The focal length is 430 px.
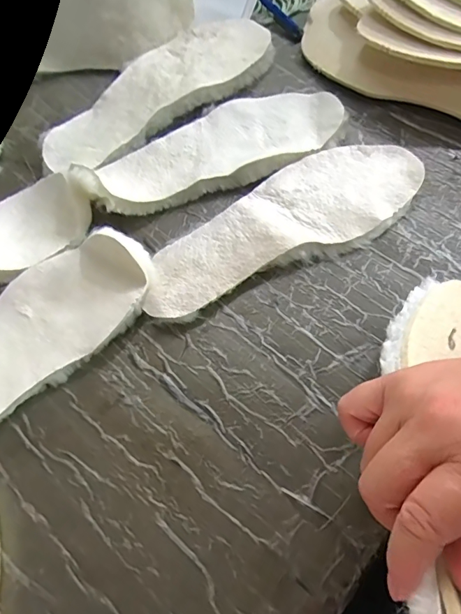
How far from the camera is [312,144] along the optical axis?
41.1cm

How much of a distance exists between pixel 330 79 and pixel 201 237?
0.756 feet

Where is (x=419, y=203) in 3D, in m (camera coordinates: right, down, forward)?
(0.172, -0.094, 0.392)

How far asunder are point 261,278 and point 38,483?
238mm

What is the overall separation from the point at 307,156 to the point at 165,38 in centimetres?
22.0

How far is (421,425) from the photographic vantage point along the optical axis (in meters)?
0.191

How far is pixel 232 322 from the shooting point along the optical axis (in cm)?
36.3

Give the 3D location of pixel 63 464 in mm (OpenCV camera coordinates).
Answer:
(-126, 120, 327)

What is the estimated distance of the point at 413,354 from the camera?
0.267m

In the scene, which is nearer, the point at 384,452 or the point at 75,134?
the point at 384,452

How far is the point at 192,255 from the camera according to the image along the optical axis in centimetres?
37.2

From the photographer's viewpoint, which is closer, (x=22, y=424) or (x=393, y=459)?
(x=393, y=459)

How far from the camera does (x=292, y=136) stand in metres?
0.420

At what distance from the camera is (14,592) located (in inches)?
11.56

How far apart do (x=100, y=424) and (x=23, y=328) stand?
0.103 metres

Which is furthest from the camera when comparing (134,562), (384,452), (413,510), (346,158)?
(346,158)

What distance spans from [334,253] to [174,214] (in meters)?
0.154

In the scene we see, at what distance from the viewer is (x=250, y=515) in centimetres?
30.2

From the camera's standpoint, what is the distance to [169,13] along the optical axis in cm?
46.2

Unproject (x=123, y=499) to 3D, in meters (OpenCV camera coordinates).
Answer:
(-0.078, 0.141, 0.314)

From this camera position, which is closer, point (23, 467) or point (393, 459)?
point (393, 459)

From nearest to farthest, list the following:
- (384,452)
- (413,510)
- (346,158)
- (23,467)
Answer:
(413,510), (384,452), (23,467), (346,158)

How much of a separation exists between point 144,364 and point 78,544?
13.5 centimetres
